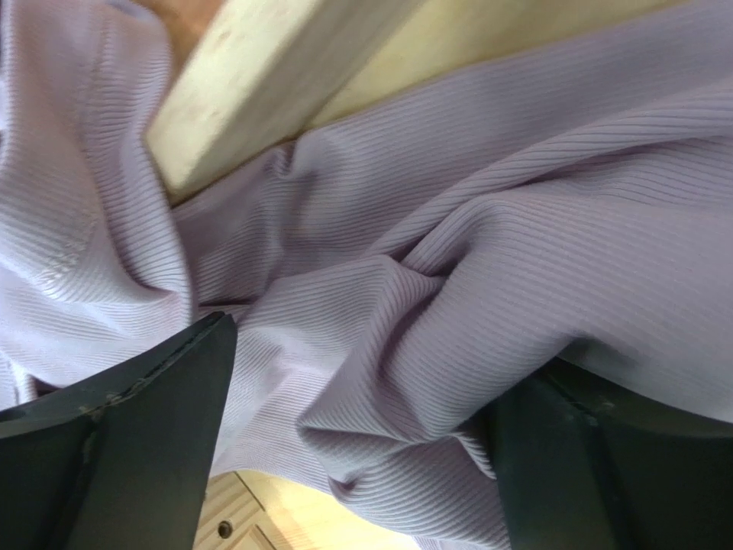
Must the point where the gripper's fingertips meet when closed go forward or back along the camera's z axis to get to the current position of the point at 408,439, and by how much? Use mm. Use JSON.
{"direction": "back", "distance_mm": 41}

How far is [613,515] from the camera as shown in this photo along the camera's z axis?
0.214 ft

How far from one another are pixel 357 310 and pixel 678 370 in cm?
7.3

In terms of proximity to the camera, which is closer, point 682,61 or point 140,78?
point 682,61

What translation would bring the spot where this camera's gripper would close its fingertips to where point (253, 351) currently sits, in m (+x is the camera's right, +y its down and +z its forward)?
(-0.031, 0.008, 0.009)

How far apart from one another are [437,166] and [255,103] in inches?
1.90

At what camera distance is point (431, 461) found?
11.7 centimetres

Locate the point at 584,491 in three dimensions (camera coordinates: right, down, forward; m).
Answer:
(0.032, 0.032, 0.073)

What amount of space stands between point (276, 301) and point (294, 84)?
2.38 inches

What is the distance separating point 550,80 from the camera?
0.113m

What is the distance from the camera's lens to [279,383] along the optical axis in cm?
16.9

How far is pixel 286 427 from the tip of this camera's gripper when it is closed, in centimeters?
5.5

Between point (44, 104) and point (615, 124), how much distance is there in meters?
0.132

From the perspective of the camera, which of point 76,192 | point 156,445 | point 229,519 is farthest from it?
point 229,519

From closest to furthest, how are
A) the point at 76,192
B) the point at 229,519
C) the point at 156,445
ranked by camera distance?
the point at 156,445 < the point at 76,192 < the point at 229,519

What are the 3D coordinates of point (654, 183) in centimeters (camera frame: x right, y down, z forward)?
(5.9, -1.9, 10.3)

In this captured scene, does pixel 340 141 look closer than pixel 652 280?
No

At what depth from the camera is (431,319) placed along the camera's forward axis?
10.9 cm

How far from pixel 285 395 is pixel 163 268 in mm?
66

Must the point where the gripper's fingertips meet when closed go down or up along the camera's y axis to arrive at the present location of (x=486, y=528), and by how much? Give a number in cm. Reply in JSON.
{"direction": "down", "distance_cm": 4.4}

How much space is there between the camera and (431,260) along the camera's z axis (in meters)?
0.122

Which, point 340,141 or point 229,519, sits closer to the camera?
point 340,141

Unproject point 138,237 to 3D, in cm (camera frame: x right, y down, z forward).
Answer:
(-6.1, -1.0, 12.9)

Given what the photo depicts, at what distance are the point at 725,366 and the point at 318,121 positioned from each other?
119 millimetres

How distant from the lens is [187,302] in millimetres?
136

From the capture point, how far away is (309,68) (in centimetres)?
11.7

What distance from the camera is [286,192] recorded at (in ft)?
0.491
